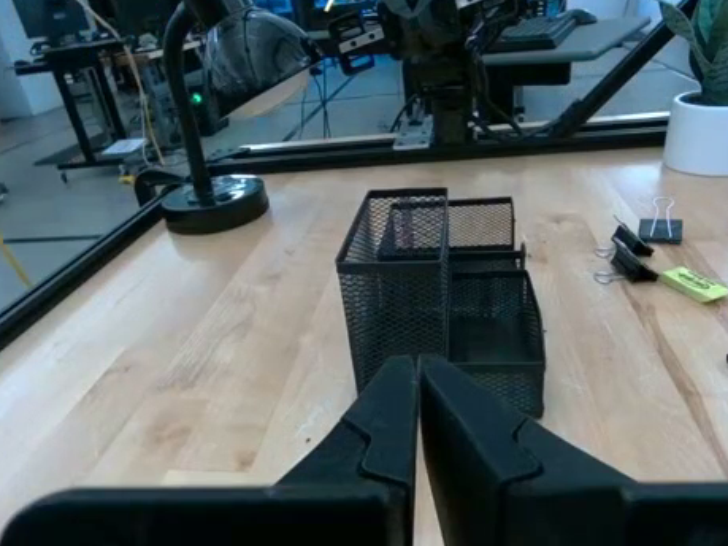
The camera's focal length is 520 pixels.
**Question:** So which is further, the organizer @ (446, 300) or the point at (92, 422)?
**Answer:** point at (92, 422)

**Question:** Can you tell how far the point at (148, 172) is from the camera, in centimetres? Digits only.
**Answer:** 70.7

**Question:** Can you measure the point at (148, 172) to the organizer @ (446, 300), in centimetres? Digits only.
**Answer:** 57.9

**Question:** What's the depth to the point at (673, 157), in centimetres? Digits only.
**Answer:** 58.1

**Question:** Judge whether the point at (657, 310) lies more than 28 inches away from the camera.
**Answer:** No

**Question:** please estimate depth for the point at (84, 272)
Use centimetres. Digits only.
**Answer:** 51.8

